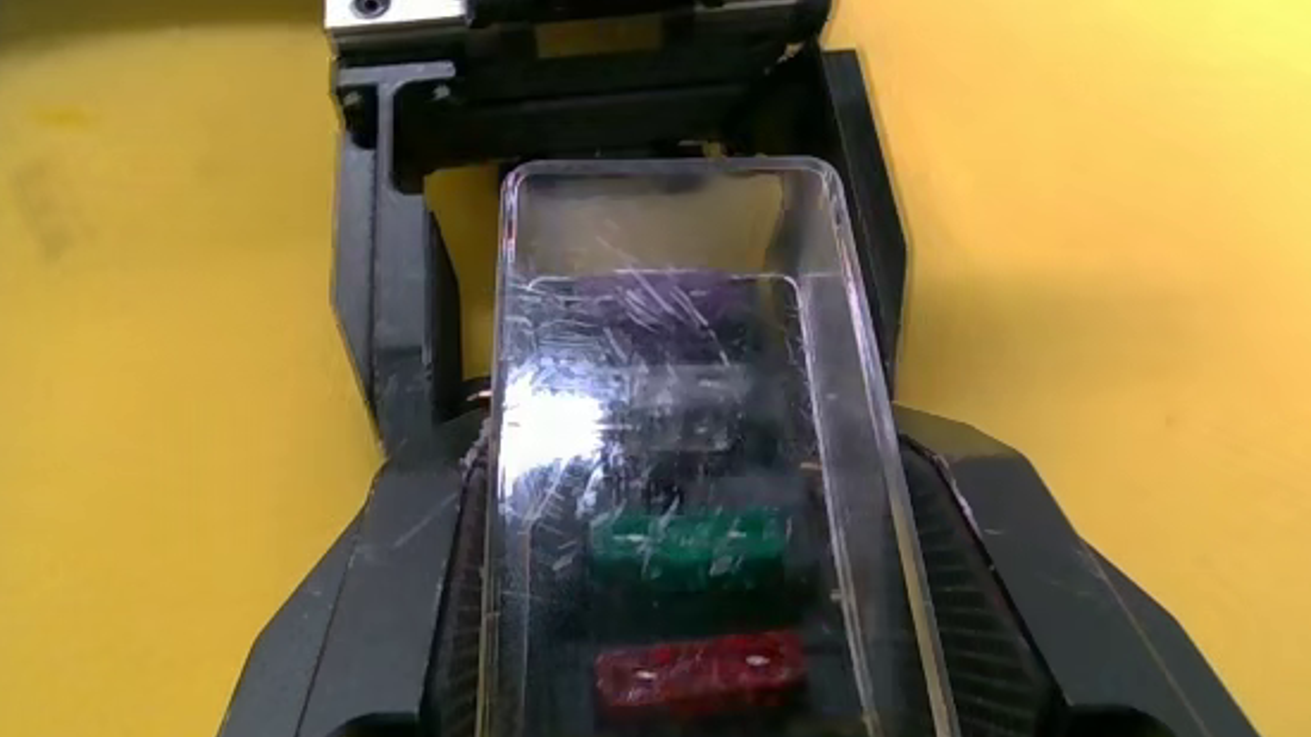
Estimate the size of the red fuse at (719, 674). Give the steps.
Physical size ≈ 1.7 cm
Edge pixels: (596, 688), (805, 665)
Size in pixels = √((805 - 596)² + (688 - 665)²) = 210 px
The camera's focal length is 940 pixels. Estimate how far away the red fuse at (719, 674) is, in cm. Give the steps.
Depth = focal length · physical size / size in pixels = 940 · 1.7 / 210 = 7.6 cm
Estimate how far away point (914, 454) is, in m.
0.087
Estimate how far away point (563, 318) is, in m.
0.098
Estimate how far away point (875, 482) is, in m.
0.084
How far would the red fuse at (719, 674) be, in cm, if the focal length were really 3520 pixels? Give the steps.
Depth = focal length · physical size / size in pixels = 3520 · 1.7 / 210 = 28.5 cm
